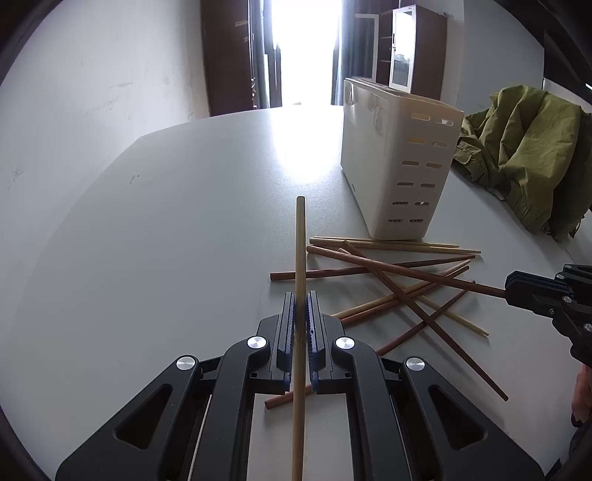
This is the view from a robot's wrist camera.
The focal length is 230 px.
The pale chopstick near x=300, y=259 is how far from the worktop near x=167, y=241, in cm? ~21.7 cm
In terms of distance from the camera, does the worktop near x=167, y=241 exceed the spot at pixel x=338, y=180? No
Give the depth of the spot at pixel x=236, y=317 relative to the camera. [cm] ~19.2 cm
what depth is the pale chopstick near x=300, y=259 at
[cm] ~13.3 cm
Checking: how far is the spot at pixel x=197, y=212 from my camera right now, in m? ~0.301 m
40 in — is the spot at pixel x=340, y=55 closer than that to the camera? No
